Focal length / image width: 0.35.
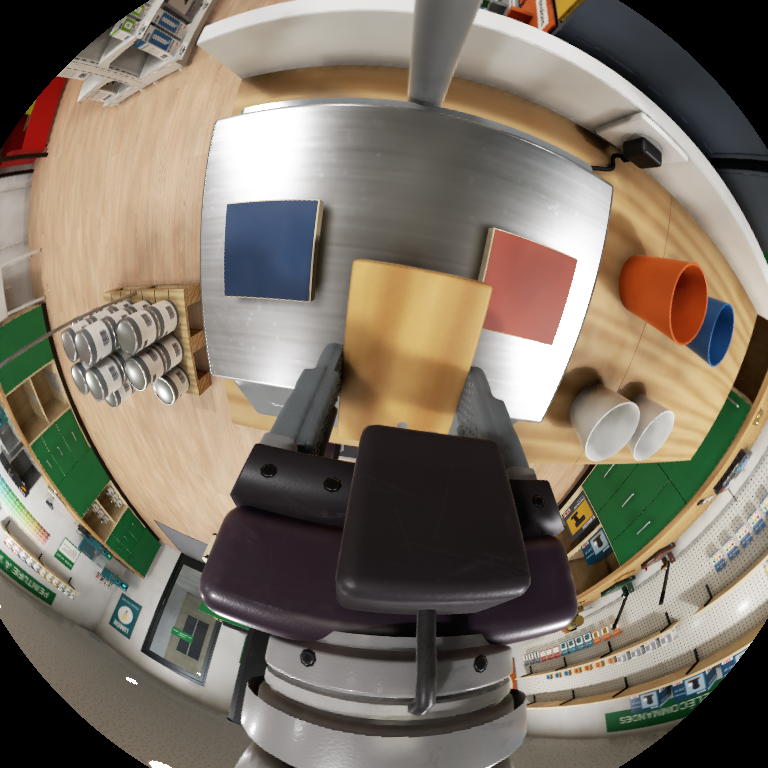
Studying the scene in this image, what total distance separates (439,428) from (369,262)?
0.103m

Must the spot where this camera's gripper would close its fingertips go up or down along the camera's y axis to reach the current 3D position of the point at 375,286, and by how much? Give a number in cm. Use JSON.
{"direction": "up", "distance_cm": 4.2}

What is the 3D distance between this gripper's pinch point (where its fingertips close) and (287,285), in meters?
0.097

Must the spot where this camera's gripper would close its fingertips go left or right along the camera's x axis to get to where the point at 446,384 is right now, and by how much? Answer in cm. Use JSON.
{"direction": "right", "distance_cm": 2.3}

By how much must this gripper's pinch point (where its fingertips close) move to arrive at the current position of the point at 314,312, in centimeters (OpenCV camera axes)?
(-6.1, -4.6, 2.9)

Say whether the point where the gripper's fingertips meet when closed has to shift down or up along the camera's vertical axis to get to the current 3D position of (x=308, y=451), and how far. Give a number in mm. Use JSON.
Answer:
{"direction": "down", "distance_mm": 29}

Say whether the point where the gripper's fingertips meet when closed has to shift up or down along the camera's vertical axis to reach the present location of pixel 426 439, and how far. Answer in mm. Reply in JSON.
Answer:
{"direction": "down", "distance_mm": 17}

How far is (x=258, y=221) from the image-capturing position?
0.471 ft

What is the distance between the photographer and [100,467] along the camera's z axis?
6.492 feet

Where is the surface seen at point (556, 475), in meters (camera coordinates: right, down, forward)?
(1.292, 0.685, 1.667)

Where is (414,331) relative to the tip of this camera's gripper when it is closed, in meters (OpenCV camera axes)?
(0.004, -0.021, -0.023)

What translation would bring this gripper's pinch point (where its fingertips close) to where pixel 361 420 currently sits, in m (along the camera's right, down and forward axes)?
(-0.025, 0.028, 0.006)

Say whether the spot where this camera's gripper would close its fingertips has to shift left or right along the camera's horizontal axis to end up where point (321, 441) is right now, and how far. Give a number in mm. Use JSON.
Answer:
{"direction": "left", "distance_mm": 39}

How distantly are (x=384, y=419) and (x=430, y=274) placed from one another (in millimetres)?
87

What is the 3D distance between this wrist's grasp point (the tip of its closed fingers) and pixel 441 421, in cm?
3.6

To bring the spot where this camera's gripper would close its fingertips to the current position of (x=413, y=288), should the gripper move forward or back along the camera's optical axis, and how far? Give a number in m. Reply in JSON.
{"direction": "back", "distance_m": 0.034}

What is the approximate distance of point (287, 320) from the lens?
19.0cm

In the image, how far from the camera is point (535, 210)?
5.53 inches

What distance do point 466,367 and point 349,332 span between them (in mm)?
65

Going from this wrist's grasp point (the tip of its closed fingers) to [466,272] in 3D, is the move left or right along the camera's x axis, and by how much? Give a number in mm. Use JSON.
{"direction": "right", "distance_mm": 45}
